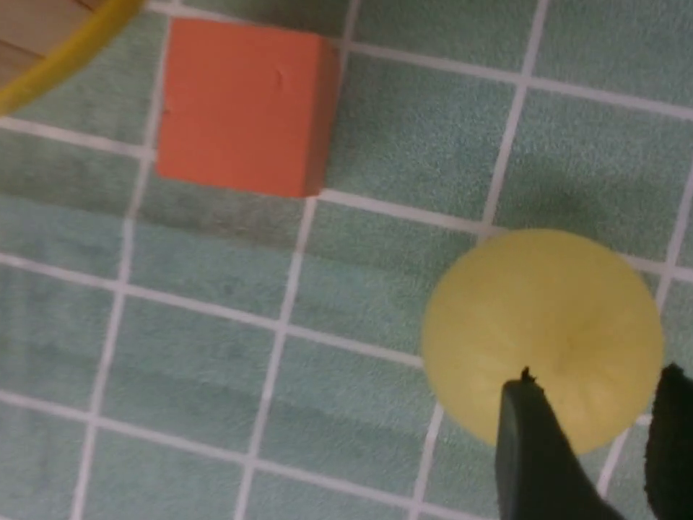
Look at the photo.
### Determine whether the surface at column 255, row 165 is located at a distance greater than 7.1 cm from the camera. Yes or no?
yes

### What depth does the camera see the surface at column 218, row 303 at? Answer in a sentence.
The surface at column 218, row 303 lies at roughly 18.9 cm from the camera.

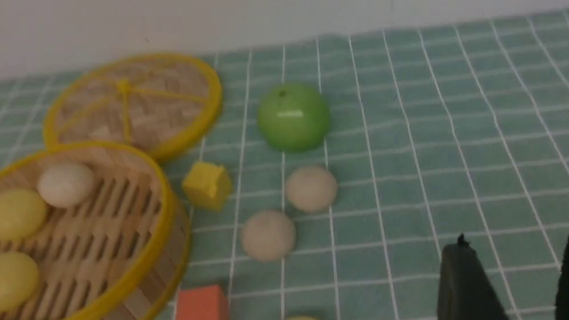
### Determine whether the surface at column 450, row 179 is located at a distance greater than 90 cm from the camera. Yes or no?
no

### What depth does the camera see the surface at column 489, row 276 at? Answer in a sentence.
The surface at column 489, row 276 lies at roughly 43.6 cm from the camera.

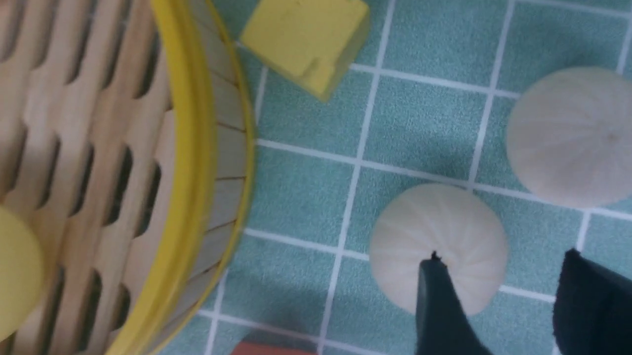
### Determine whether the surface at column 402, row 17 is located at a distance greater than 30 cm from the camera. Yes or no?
no

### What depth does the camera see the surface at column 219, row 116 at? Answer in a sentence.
The surface at column 219, row 116 lies at roughly 15.8 cm from the camera.

